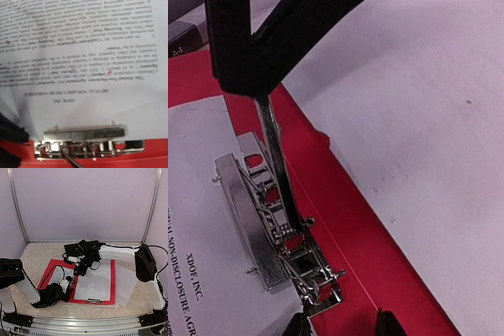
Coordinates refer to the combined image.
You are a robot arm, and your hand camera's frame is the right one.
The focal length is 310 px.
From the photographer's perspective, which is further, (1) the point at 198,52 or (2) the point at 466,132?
(1) the point at 198,52

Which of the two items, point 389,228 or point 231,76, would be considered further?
point 389,228

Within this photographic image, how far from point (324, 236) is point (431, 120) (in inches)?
2.98

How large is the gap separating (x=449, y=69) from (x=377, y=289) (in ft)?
0.425

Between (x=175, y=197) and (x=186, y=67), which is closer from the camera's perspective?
(x=175, y=197)

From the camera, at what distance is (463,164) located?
12.7 cm

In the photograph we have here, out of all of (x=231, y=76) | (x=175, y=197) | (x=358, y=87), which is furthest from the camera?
(x=358, y=87)

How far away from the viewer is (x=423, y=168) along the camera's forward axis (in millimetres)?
129

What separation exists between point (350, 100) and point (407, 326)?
4.39 inches

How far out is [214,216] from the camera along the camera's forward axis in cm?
12.6

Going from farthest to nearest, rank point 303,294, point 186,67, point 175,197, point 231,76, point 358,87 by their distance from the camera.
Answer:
point 186,67 > point 358,87 > point 175,197 > point 303,294 > point 231,76

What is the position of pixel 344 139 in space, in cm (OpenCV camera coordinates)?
(0.4, -1.4, 14.3)

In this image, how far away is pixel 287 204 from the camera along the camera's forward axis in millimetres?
112

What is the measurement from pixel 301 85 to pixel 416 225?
0.102m

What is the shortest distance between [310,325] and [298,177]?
66mm

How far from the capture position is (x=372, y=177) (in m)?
0.130

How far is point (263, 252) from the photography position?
0.367 ft

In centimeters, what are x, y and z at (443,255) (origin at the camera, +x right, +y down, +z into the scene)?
(4.0, 3.3, 10.6)

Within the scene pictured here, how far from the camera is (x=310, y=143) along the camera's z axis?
146 millimetres

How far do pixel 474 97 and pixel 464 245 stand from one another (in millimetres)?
84

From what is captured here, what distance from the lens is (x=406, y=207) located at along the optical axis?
4.70 inches

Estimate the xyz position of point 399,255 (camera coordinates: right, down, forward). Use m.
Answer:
(0.024, 0.033, 0.111)

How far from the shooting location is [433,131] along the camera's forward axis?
13.9 centimetres
